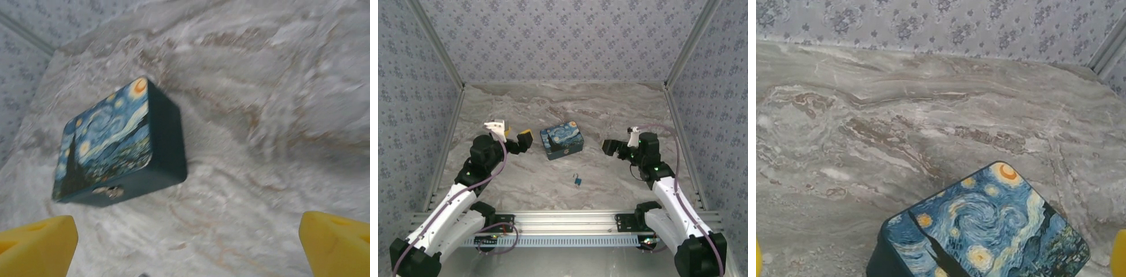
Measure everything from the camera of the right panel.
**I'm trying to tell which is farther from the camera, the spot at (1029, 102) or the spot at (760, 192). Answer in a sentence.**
Out of the spot at (1029, 102) and the spot at (760, 192), the one further from the camera is the spot at (1029, 102).

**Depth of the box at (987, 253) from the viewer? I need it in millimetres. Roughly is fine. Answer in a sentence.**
By my estimate, the box at (987, 253) is 307 mm from the camera.

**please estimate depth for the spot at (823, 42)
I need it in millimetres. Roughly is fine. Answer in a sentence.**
In camera coordinates, the spot at (823, 42) has a depth of 555 mm.

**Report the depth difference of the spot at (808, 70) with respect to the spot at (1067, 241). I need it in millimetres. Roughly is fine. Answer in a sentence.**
The front-to-back separation from the spot at (1067, 241) back to the spot at (808, 70) is 145 mm.

